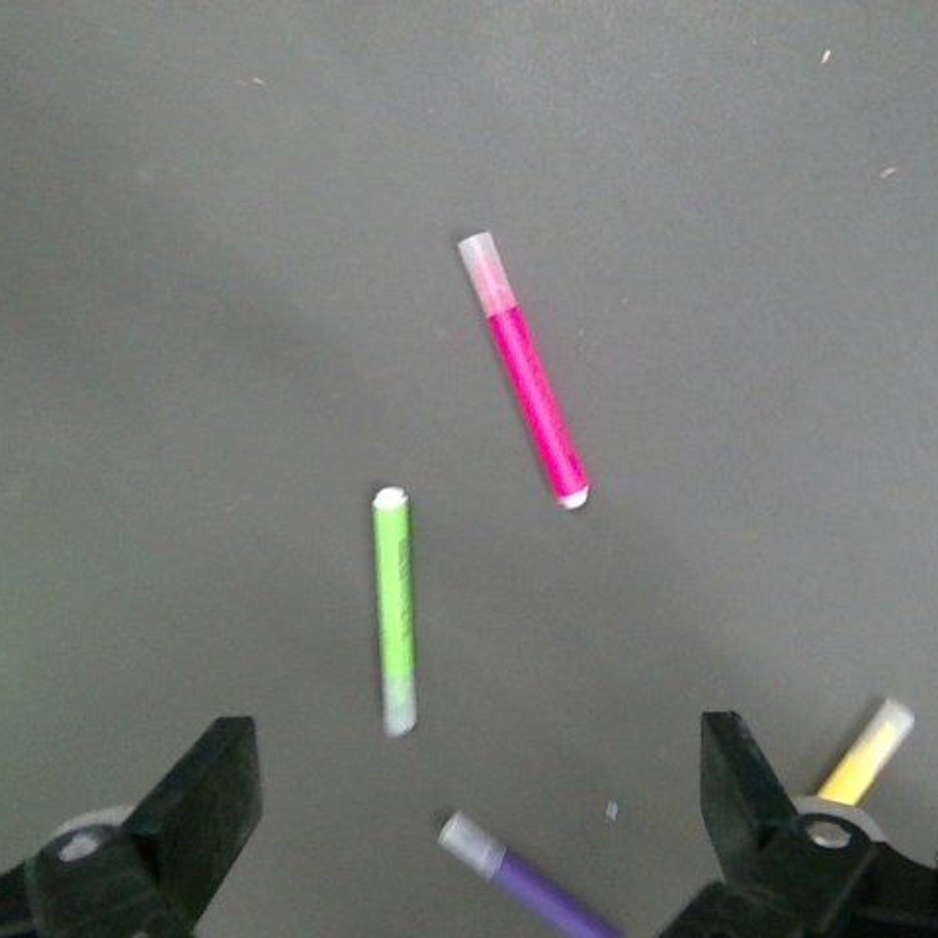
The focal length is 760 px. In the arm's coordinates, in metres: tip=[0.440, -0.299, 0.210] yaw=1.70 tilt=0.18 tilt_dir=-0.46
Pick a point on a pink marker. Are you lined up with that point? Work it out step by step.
Pink marker: at (536, 399)
Going straight down, the gripper lands at: (551, 504)
Gap right in the image: about -0.005 m
Gap up in the image: about 0.052 m
Image right, in the arm's axes = (cos(yaw), sin(yaw)) = (cos(1.70), sin(1.70)) = (-0.129, 0.992)
Image up, in the arm's axes = (-sin(yaw), cos(yaw)) = (-0.992, -0.129)
Move = gap right * image right + gap up * image up = -0.005 * (-0.129, 0.992) + 0.052 * (-0.992, -0.129) = (-0.051, -0.012) m
Target = tip + move = (0.440, -0.299) + (-0.051, -0.012) = (0.389, -0.311) m
Length of the move = sqrt((-0.051)^2 + (-0.012)^2) = 0.052 m
Lined up (within 0.02 m)? 0.052 >= 0.02, so no
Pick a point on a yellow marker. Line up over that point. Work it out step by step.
Yellow marker: at (866, 751)
Going straight down, the gripper lands at: (551, 504)
Gap right in the image: about 0.158 m
Gap up in the image: about -0.126 m
Image right, in the arm's axes = (cos(yaw), sin(yaw)) = (cos(1.70), sin(1.70)) = (-0.129, 0.992)
Image up, in the arm's axes = (-sin(yaw), cos(yaw)) = (-0.992, -0.129)
Move = gap right * image right + gap up * image up = 0.158 * (-0.129, 0.992) + (-0.126) * (-0.992, -0.129) = (0.105, 0.173) m
Target = tip + move = (0.440, -0.299) + (0.105, 0.173) = (0.545, -0.126) m
Length of the move = sqrt(0.105^2 + 0.173^2) = 0.202 m
Lined up before the move (within 0.02 m)? 0.202 >= 0.02, so no
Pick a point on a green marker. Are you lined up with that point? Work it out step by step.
Green marker: at (397, 612)
Going straight down, the gripper lands at: (551, 504)
Gap right in the image: about -0.076 m
Gap up in the image: about -0.053 m
Image right, in the arm's axes = (cos(yaw), sin(yaw)) = (cos(1.70), sin(1.70)) = (-0.129, 0.992)
Image up, in the arm's axes = (-sin(yaw), cos(yaw)) = (-0.992, -0.129)
Move = gap right * image right + gap up * image up = -0.076 * (-0.129, 0.992) + (-0.053) * (-0.992, -0.129) = (0.062, -0.069) m
Target = tip + move = (0.440, -0.299) + (0.062, -0.069) = (0.502, -0.368) m
Length of the move = sqrt(0.062^2 + (-0.069)^2) = 0.093 m
Lined up (within 0.02 m)? 0.093 >= 0.02, so no
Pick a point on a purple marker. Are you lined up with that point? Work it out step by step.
Purple marker: at (524, 890)
Going straight down, the gripper lands at: (551, 504)
Gap right in the image: about -0.017 m
Gap up in the image: about -0.219 m
Image right, in the arm's axes = (cos(yaw), sin(yaw)) = (cos(1.70), sin(1.70)) = (-0.129, 0.992)
Image up, in the arm's axes = (-sin(yaw), cos(yaw)) = (-0.992, -0.129)
Move = gap right * image right + gap up * image up = -0.017 * (-0.129, 0.992) + (-0.219) * (-0.992, -0.129) = (0.219, 0.011) m
Target = tip + move = (0.440, -0.299) + (0.219, 0.011) = (0.659, -0.288) m
Length of the move = sqrt(0.219^2 + 0.011^2) = 0.219 m
Lined up (within 0.02 m)? 0.219 >= 0.02, so no
